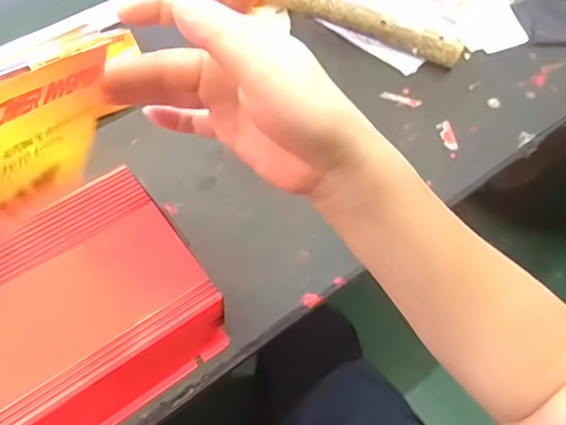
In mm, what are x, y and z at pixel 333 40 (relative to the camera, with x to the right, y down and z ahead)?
(54, -192, 600)

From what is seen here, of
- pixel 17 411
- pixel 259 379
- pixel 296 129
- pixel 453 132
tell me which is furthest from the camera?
pixel 259 379

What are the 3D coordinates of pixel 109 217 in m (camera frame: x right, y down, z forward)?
(-0.139, 0.004, 0.409)

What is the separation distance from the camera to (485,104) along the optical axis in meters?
0.583

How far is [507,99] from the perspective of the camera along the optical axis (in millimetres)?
592

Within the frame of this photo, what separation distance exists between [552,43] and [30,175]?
0.615 metres

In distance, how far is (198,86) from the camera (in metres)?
0.293

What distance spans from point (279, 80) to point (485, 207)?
4.287 ft

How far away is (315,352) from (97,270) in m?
0.468

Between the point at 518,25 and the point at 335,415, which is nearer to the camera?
the point at 335,415

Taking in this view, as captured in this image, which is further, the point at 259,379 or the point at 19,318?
the point at 259,379

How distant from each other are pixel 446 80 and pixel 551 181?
34.71 inches

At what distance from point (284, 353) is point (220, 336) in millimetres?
383

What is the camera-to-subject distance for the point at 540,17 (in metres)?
0.654

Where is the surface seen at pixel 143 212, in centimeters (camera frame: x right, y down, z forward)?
(-11.1, 0.0, 40.8)

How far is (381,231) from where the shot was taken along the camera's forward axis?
0.297 metres

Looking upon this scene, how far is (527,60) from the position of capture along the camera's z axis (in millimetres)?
622

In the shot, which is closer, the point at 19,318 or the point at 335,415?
the point at 19,318

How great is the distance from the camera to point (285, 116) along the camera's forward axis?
253mm

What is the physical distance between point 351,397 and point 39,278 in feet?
1.174

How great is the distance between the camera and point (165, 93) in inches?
11.42

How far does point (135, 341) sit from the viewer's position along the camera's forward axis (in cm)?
37.0

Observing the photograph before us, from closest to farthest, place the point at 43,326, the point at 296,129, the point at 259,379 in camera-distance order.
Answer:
1. the point at 296,129
2. the point at 43,326
3. the point at 259,379
